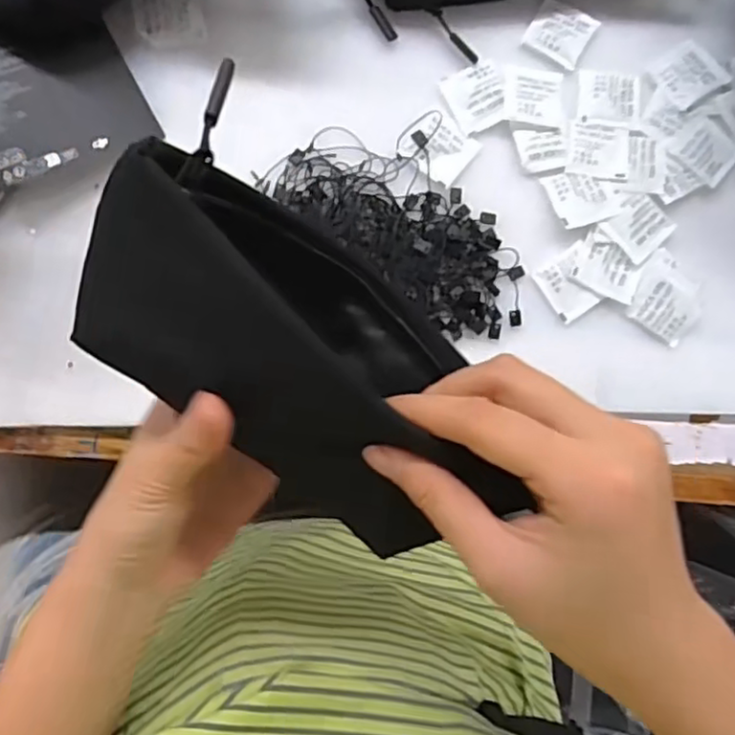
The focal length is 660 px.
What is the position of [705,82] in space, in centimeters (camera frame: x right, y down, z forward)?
(22.4, -19.0, 43.8)

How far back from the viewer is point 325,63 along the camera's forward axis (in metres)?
0.420

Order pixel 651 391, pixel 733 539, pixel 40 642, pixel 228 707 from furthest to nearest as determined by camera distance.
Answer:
pixel 733 539
pixel 651 391
pixel 228 707
pixel 40 642

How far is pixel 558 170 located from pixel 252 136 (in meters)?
0.197

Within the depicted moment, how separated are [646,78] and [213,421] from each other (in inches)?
15.10

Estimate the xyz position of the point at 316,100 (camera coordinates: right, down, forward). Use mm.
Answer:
(-33, -172, 416)

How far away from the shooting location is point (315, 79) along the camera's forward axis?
1.372ft

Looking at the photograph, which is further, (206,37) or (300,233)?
(206,37)

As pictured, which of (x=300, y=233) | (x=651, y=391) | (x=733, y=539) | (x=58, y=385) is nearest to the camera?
(x=300, y=233)

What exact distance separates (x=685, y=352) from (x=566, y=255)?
0.100m

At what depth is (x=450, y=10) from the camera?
16.78 inches

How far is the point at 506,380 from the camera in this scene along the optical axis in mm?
226

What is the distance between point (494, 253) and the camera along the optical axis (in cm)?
41.8

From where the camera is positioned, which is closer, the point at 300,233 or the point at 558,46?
the point at 300,233

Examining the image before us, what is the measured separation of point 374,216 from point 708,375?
9.41 inches

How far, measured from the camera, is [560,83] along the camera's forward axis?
0.430m

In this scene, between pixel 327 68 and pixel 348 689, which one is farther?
pixel 327 68

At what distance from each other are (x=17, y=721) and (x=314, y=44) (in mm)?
401

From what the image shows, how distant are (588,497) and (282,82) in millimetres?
333

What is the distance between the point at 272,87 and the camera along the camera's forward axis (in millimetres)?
414

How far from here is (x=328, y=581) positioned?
39.0 centimetres

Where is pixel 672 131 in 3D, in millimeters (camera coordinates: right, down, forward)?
(201, -156, 436)

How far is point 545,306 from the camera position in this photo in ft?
1.376
